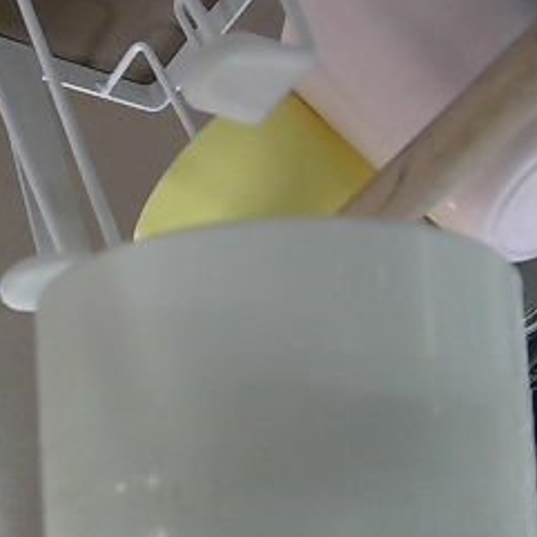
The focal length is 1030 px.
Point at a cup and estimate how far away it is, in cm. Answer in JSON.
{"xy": [288, 453], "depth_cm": 10.7}
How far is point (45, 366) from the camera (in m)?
0.130
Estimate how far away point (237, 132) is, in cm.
29.3
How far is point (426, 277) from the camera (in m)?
0.117
